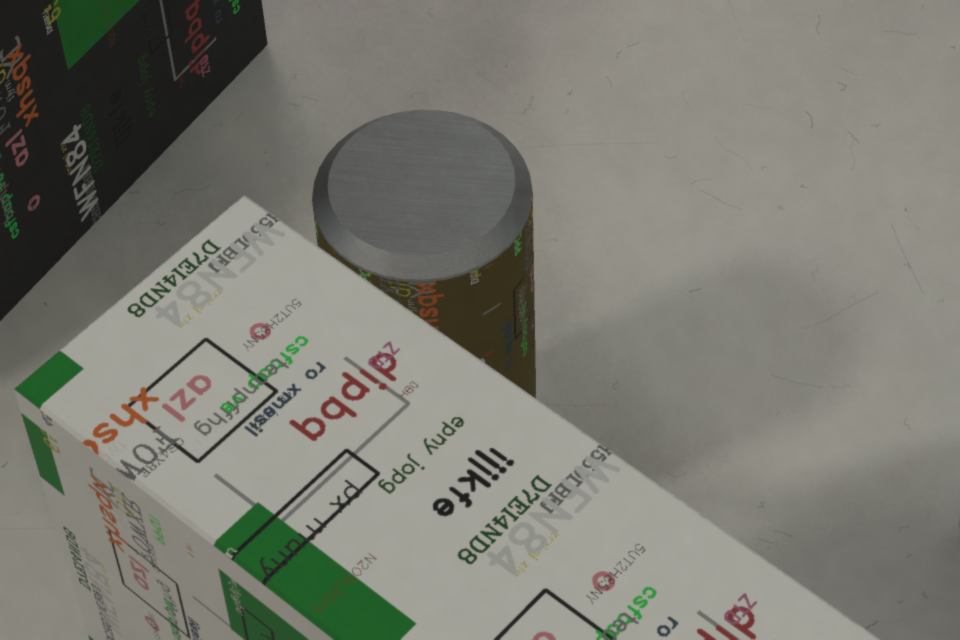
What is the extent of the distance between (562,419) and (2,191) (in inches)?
11.99

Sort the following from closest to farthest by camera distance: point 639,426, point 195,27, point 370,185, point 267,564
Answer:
point 267,564, point 370,185, point 639,426, point 195,27

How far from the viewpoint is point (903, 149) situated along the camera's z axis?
2.583ft

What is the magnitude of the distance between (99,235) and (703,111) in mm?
191

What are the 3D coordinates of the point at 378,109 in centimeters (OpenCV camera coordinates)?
(-3.2, -6.6, 80.3)

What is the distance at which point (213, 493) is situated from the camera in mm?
459

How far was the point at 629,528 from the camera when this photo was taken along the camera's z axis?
45.2 cm

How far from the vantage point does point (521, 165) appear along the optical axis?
0.616 meters

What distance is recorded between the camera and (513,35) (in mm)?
821

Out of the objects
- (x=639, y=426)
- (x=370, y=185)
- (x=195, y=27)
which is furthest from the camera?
(x=195, y=27)

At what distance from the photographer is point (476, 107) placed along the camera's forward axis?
31.60 inches

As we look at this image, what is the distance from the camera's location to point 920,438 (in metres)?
0.723

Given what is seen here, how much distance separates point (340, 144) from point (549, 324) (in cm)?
14.8

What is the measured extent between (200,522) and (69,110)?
30.5 centimetres

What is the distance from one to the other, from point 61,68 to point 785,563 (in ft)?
0.808

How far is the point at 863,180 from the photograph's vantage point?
780mm

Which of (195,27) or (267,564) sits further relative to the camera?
(195,27)

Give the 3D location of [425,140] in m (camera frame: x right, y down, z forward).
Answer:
(-0.013, -0.043, 0.618)

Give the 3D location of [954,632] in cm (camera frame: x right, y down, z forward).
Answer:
(12.8, 8.4, 68.6)

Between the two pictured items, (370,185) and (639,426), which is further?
(639,426)

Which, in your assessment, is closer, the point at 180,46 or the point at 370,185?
the point at 370,185

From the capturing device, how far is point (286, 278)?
48.8 cm
